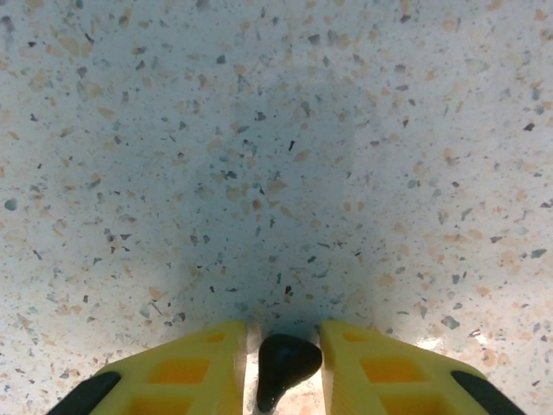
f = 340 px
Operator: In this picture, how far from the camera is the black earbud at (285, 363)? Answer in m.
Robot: 0.087 m
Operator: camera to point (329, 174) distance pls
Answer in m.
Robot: 0.084 m
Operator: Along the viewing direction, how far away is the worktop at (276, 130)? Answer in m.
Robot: 0.082 m
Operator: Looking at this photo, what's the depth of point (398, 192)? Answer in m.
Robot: 0.084 m
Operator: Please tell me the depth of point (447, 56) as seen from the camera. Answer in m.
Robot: 0.077 m
